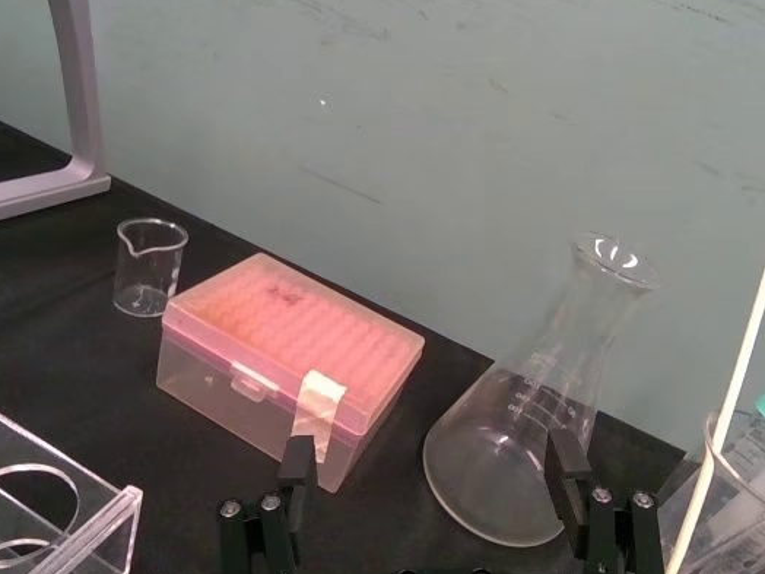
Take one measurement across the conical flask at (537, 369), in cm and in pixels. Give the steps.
Actual span: about 15.7 cm
Endpoints: (475, 533), (590, 234)
Apparent span = sqrt((590 - 475)^2 + (533 - 234)^2) = 320 px
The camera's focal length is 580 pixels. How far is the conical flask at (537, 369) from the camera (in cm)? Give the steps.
Depth = focal length * actual span / apparent span = 580 * 15.7 / 320 = 28.5 cm
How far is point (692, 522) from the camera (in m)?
0.268
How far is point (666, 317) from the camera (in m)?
0.639
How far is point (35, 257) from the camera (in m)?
0.365
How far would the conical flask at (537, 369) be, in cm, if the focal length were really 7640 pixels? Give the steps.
Depth = focal length * actual span / apparent span = 7640 * 15.7 / 320 = 374.8 cm
